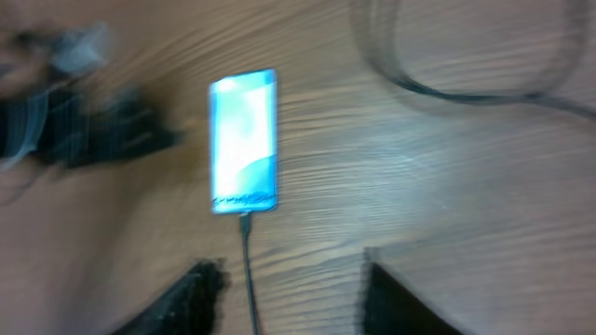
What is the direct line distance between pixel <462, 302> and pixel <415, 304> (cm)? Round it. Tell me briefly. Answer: Estimated: 24 centimetres.
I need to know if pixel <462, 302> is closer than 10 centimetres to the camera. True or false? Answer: false
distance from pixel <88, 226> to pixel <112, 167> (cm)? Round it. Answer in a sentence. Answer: My estimate is 8 centimetres.
